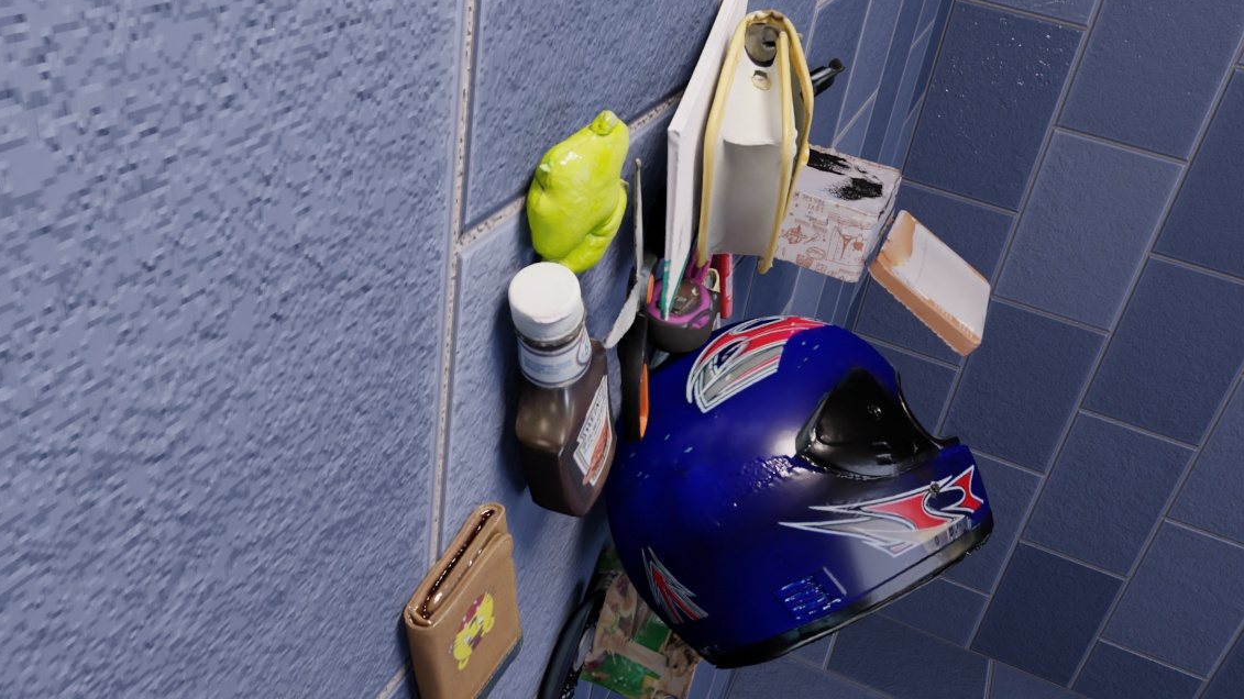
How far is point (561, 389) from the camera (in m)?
0.551
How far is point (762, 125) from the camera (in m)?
0.674
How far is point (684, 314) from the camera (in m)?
0.825
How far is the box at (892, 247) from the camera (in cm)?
103.9
